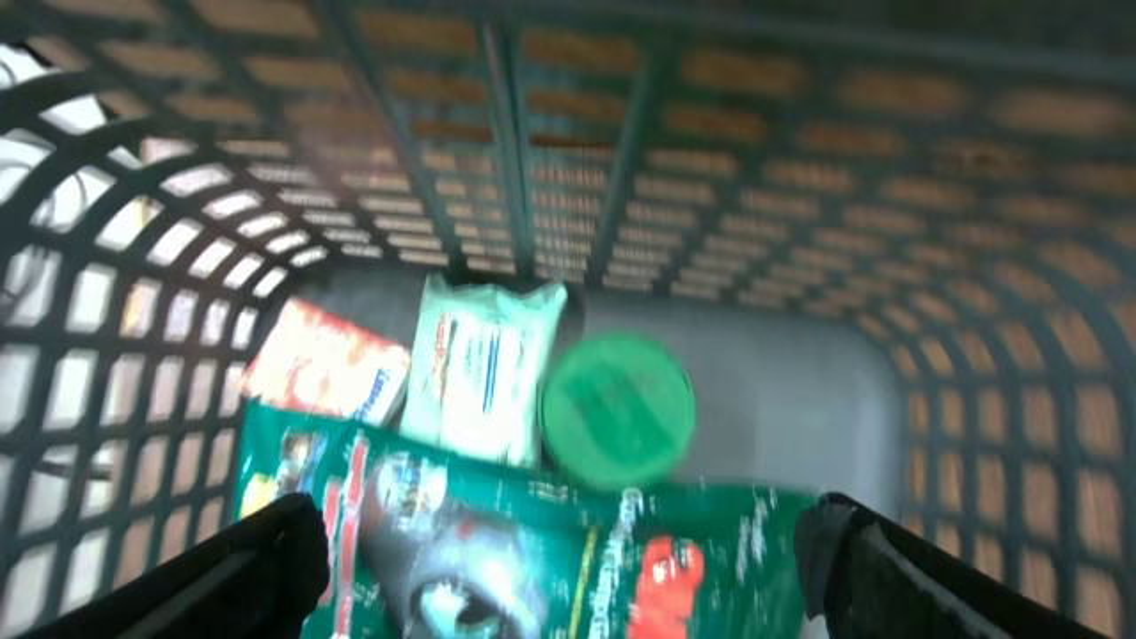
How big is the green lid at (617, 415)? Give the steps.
True span ≈ 6.3 cm
Edges: (617, 334), (617, 489)
Span in the image = 489 - 334 = 155 px
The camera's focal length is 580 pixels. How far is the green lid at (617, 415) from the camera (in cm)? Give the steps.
Distance from the camera = focal length · true span / span in the image = 580 · 6.3 / 155 = 23.6 cm
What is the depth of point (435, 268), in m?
0.310
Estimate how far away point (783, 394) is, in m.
0.326
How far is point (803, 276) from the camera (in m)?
0.259
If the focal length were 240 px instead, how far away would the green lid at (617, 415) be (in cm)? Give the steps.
Distance from the camera = focal length · true span / span in the image = 240 · 6.3 / 155 = 9.8 cm
